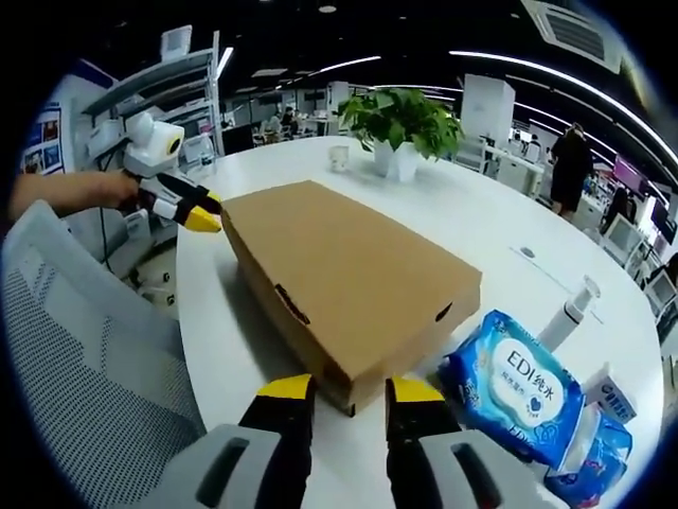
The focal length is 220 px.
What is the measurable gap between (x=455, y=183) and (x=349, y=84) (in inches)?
253.07

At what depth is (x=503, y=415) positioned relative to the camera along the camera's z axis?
0.131m

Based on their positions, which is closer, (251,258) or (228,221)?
(251,258)

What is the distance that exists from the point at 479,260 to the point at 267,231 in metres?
0.341

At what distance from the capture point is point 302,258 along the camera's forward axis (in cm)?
16.5

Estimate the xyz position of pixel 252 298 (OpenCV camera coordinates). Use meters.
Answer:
(-0.127, 0.035, 0.275)

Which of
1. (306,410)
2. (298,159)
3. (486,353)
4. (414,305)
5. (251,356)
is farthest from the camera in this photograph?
(298,159)

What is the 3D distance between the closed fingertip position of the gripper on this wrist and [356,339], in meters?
0.026

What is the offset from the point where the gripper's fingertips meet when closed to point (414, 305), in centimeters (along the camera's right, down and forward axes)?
(2.9, -3.5, 0.4)

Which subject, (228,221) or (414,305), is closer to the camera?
(414,305)

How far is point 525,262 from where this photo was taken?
349 mm

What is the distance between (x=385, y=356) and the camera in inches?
4.17

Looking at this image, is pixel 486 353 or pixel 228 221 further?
pixel 228 221

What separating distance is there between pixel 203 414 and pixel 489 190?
0.971 meters

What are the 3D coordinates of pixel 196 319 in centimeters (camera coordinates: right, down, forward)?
(-20.2, 6.3, 24.2)

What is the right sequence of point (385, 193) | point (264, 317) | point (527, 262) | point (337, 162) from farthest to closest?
point (337, 162) → point (385, 193) → point (527, 262) → point (264, 317)

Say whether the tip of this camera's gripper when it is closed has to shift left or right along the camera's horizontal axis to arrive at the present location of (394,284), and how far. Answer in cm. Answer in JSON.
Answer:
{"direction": "right", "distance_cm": 1.9}

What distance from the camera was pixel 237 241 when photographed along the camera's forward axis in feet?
0.676

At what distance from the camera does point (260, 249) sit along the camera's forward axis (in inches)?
6.87

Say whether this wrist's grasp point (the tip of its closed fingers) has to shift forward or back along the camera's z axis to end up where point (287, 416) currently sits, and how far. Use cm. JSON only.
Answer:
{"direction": "back", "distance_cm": 5.8}

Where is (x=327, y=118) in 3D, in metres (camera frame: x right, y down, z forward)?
(-0.520, -3.841, 4.608)

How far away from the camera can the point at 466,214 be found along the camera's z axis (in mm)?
485

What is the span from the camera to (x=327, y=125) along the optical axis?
15.615 feet

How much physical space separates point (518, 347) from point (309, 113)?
638.7cm

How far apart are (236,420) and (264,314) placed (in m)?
0.132

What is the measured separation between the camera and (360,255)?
0.555 feet

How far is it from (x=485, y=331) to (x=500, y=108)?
5.702m
